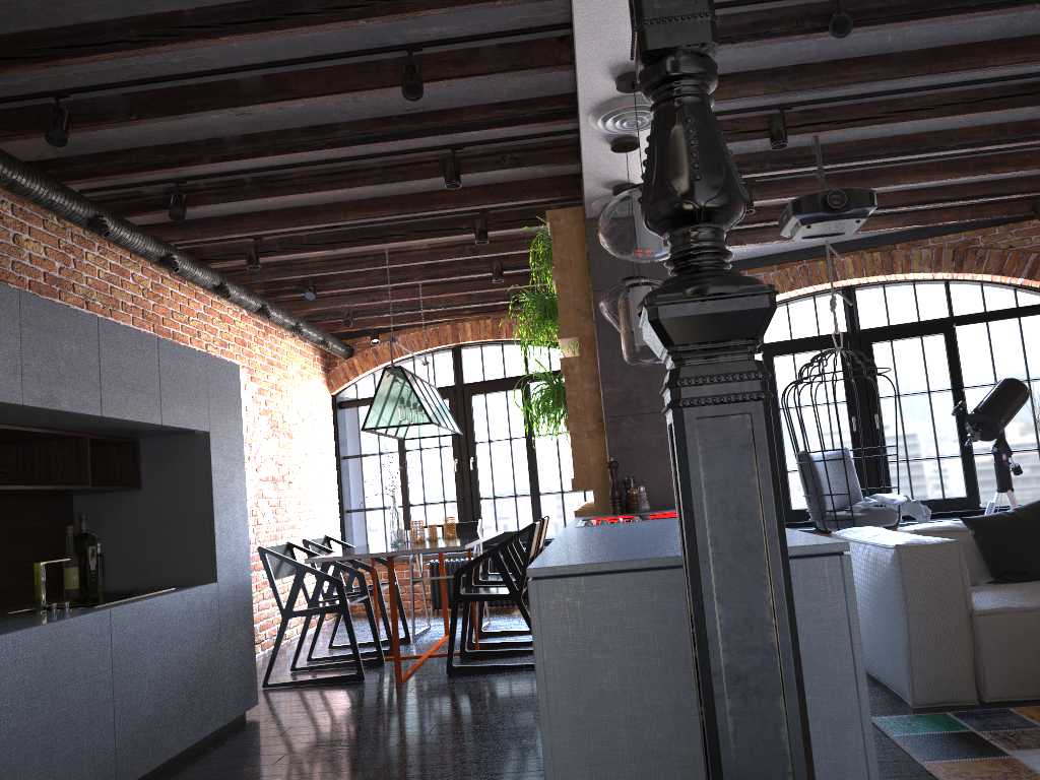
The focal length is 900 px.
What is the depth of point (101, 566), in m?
4.254
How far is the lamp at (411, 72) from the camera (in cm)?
344.3
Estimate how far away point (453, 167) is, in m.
4.419
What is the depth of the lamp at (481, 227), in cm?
548.8
